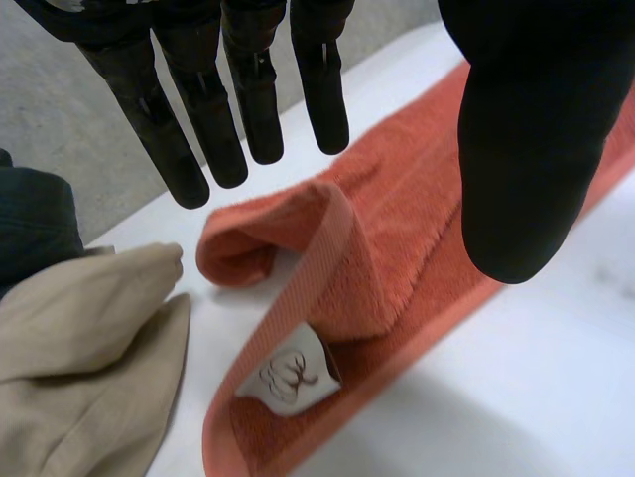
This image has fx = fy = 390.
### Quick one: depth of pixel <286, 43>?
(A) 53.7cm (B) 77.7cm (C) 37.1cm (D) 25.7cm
(B)

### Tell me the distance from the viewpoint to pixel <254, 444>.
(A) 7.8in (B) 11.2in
(A)

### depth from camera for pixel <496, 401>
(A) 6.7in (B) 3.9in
(A)

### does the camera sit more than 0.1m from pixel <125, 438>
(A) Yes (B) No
(A)

